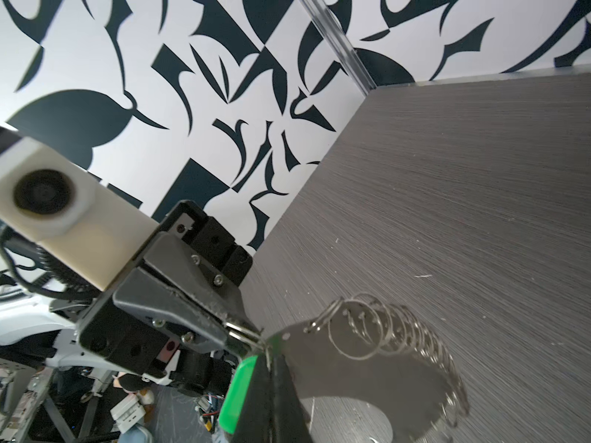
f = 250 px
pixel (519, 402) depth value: 261 mm.
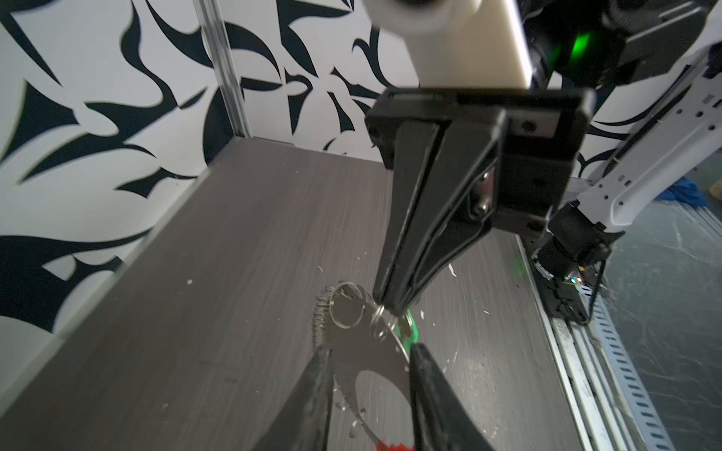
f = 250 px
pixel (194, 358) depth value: 346 mm.
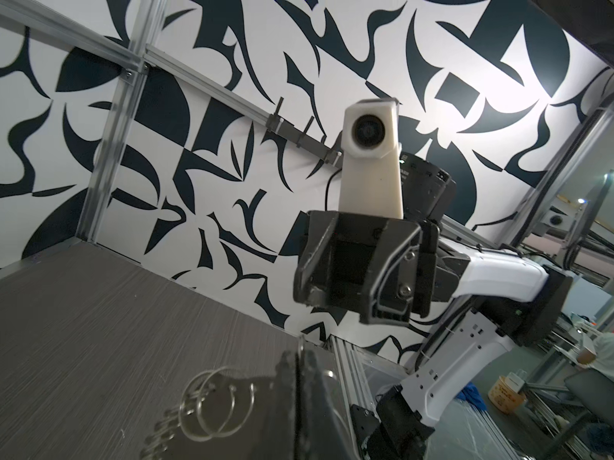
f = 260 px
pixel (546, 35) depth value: 598 mm.
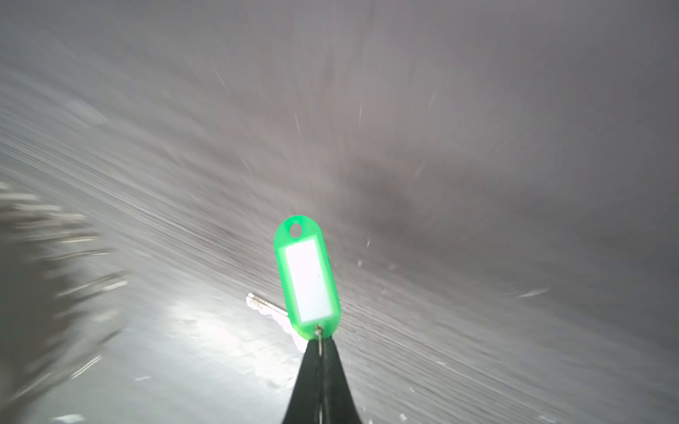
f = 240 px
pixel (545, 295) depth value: 154 mm.
